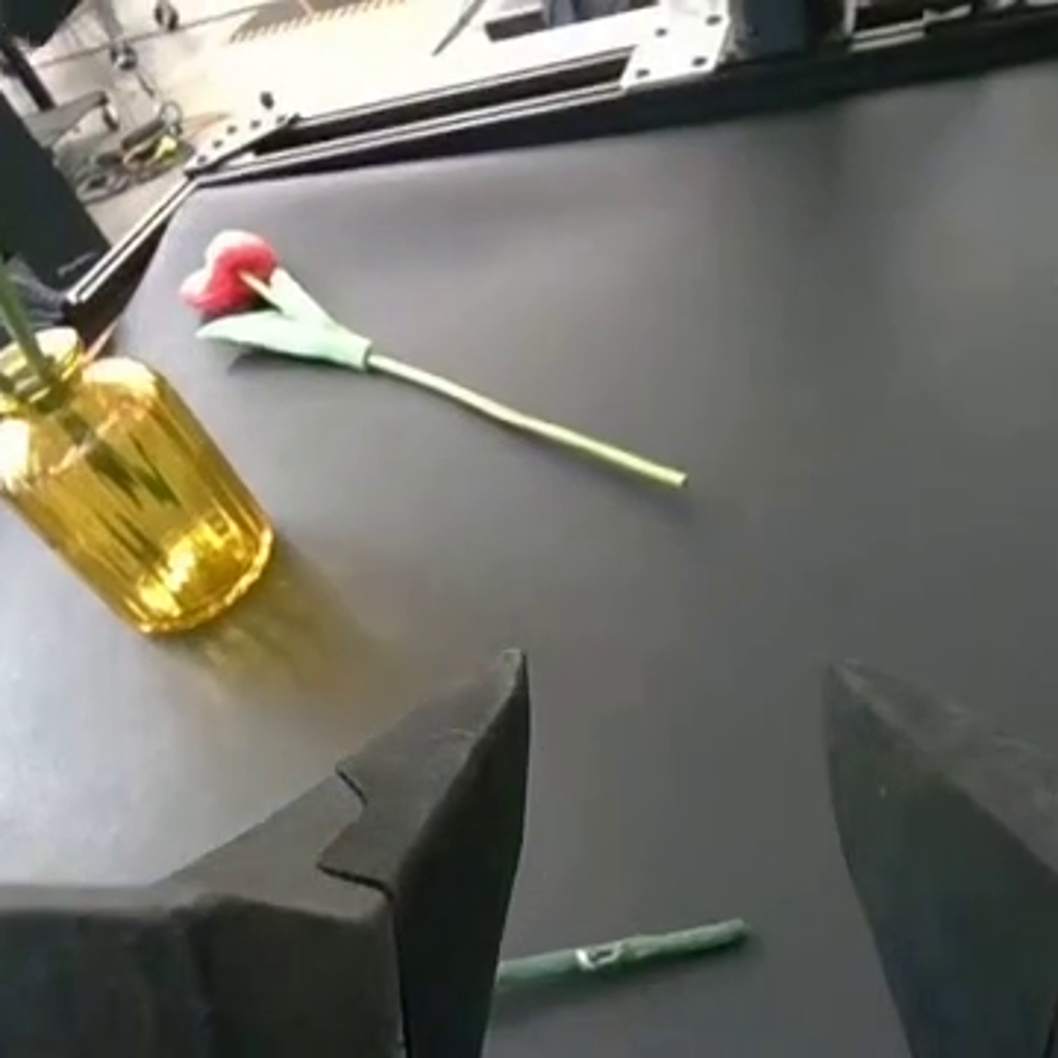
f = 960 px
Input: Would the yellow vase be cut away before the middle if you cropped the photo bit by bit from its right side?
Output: No
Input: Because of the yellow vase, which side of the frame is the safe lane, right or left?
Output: Right
